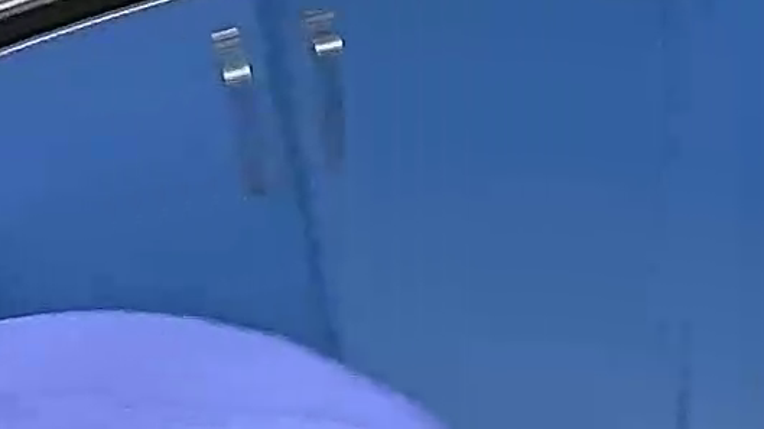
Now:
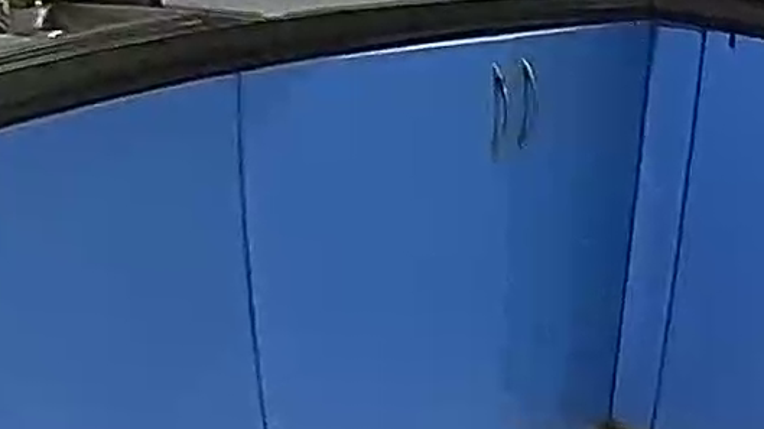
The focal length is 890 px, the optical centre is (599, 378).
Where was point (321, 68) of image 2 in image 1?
out of view
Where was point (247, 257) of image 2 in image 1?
[707, 107]
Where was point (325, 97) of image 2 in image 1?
out of view
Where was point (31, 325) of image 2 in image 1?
[470, 154]
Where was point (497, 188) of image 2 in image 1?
out of view
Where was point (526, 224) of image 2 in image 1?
out of view
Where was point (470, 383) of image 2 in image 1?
out of view
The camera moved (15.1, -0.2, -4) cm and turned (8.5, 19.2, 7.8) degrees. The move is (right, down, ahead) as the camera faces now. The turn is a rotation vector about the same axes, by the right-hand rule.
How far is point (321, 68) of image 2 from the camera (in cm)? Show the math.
Same point in image 1: out of view, so can't triangulate
Depth ≈ 78.7 cm
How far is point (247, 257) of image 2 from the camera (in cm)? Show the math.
Same point in image 1: (707, 107)
Lens distortion: too large to triangulate
Depth ≈ 80.3 cm
